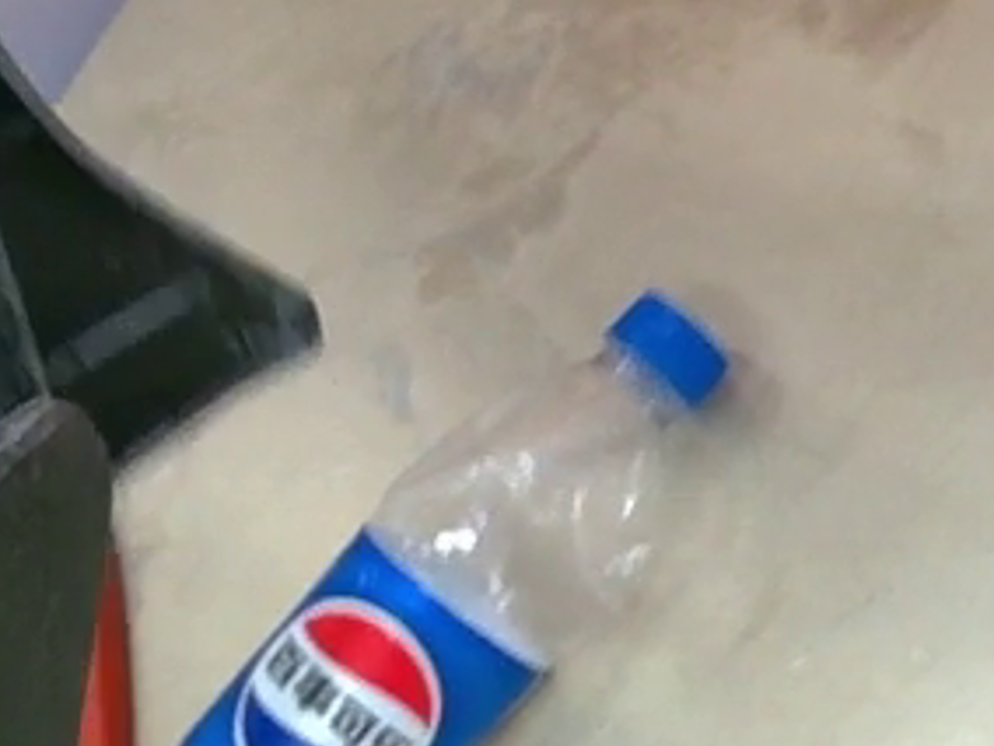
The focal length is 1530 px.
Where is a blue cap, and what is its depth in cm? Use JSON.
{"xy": [659, 337], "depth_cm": 40.7}
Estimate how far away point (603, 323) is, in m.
0.452
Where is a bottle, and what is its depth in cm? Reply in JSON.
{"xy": [495, 558], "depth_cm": 42.3}
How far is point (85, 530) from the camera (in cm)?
14.1
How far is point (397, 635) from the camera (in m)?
0.401
